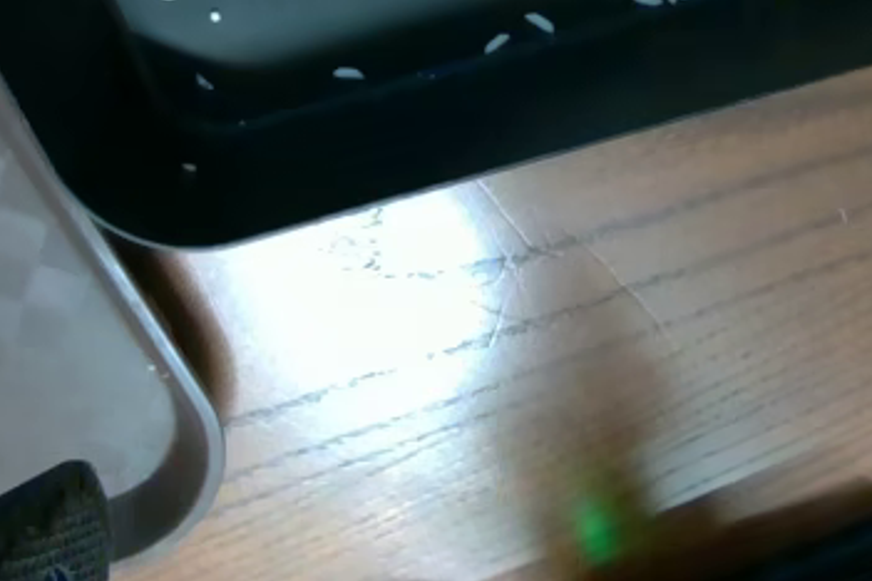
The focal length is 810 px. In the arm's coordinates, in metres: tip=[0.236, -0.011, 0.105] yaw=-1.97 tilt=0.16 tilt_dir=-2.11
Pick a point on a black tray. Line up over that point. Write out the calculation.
Black tray: at (207, 135)
Spot straight below the gripper: (416, 168)
Error right in the picture ≈ -0.049 m
Error up in the picture ≈ 0.012 m
Picture right, in the arm's axes = (cos(yaw), sin(yaw)) = (cos(-1.97), sin(-1.97)) = (-0.389, -0.921)
Picture up, in the arm's axes = (-sin(yaw), cos(yaw)) = (0.921, -0.389)
Move = error right × picture right + error up × picture up = -0.049 × (-0.389, -0.921) + 0.012 × (0.921, -0.389) = (0.030, 0.040) m
Goal = tip + move = (0.236, -0.011) + (0.030, 0.040) = (0.266, 0.029) m
Distance to move = √(0.030² + 0.040²) = 0.050 m
Lined up to begin with (within 0.02 m)? 0.050 ≥ 0.02, so no
